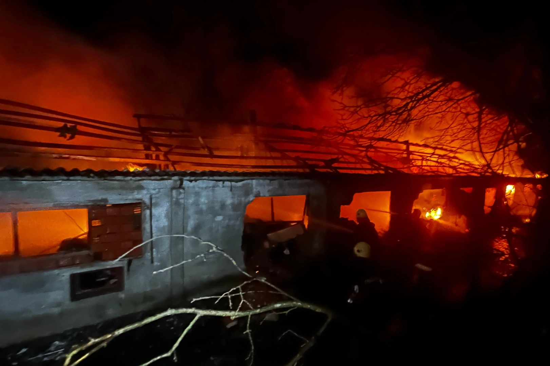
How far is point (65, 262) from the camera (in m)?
6.34
